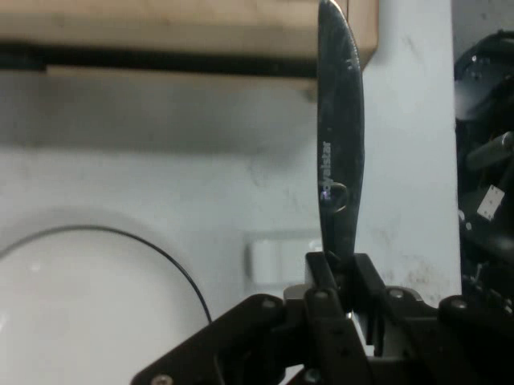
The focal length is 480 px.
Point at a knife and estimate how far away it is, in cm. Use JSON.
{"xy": [339, 153], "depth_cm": 17.7}
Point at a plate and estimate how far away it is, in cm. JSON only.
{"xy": [81, 305], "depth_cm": 36.0}
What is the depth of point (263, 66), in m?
0.318
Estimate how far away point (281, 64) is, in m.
0.314
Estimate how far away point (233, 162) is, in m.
0.379
